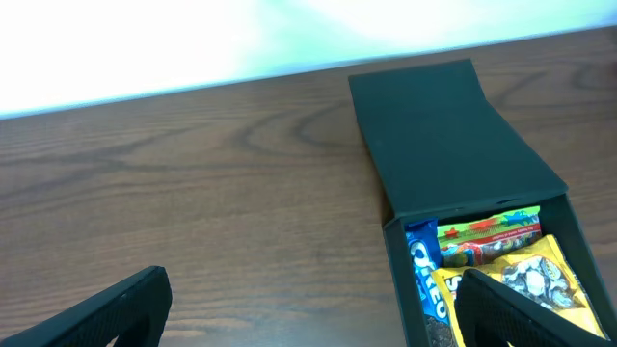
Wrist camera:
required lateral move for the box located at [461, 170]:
Right.
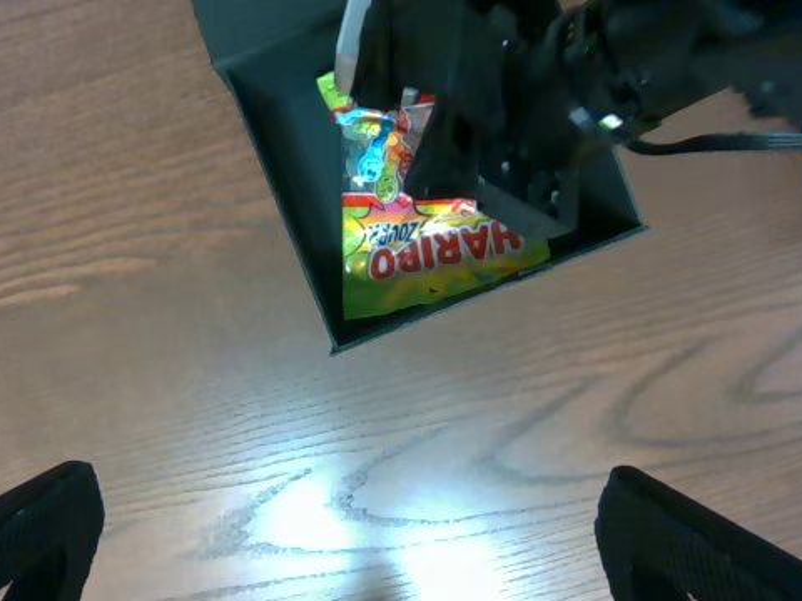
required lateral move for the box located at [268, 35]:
Left.
